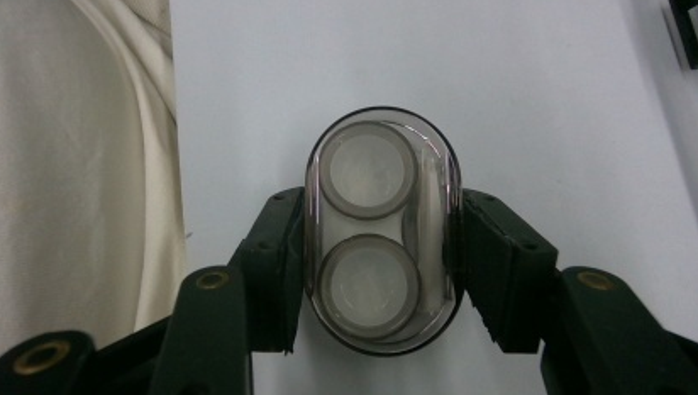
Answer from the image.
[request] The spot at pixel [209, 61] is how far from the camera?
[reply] Estimated at 0.124 metres.
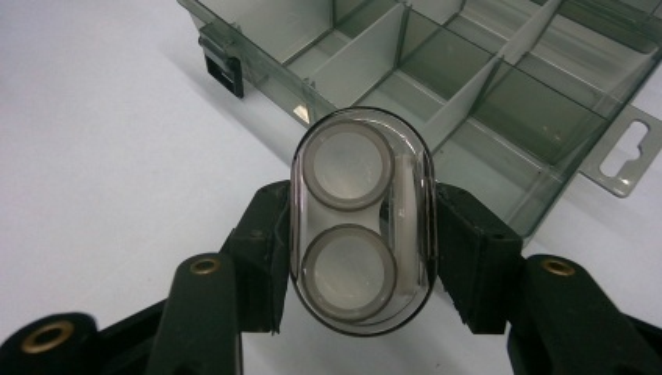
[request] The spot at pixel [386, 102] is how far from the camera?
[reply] Estimated at 0.182 metres.
